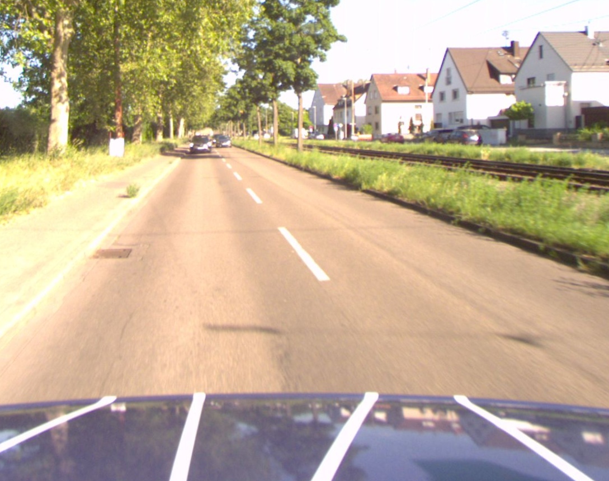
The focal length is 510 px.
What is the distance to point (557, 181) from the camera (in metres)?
19.6

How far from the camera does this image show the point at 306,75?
2639 centimetres

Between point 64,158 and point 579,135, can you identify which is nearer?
point 64,158

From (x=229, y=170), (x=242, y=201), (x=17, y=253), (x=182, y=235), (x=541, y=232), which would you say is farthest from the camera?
(x=229, y=170)

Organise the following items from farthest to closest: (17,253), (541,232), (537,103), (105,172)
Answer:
(537,103) → (105,172) → (541,232) → (17,253)

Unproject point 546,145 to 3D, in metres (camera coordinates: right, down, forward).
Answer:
(17.99, -7.68, 43.48)

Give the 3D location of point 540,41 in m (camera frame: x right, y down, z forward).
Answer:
(20.71, -18.24, 48.97)

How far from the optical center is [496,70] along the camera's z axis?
63755 mm

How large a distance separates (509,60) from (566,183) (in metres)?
53.0

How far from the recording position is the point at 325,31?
2756cm

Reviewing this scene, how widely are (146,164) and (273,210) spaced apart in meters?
15.0

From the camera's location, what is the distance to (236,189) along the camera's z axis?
16.9 m

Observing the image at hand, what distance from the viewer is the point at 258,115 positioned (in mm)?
58292

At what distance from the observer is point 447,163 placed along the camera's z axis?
29304 millimetres

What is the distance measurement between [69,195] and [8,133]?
13.7m

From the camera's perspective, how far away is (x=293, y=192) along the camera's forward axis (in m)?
15.9

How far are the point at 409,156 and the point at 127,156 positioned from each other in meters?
19.7

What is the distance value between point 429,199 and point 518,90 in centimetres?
4767

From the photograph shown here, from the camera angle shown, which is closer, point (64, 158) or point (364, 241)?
point (364, 241)

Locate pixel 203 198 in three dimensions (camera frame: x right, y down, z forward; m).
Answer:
(-3.00, -1.15, 14.40)

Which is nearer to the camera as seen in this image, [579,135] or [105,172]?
[105,172]

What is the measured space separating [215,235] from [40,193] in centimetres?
434

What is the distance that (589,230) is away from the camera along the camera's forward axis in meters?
8.08
